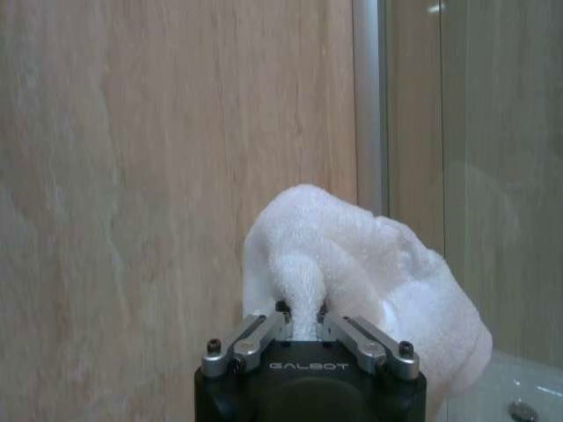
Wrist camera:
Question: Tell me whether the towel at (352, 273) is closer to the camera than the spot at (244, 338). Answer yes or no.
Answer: no

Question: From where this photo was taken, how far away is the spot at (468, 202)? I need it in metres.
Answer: 0.398 metres

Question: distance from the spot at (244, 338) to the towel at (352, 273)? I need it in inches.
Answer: 3.6 inches

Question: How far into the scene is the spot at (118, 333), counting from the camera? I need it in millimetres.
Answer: 220 millimetres

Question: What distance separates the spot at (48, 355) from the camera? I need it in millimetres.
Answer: 191 millimetres

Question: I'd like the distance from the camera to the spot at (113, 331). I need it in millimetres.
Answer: 217 millimetres

